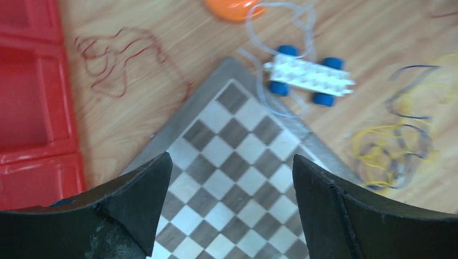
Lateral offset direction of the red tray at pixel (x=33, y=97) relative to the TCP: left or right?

Left

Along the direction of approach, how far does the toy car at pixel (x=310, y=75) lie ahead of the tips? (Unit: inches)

6.2in

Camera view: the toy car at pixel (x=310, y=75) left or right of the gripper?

Right

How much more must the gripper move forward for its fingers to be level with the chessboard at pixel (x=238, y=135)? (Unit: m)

0.100m

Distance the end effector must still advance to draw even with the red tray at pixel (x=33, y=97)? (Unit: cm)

13.1cm

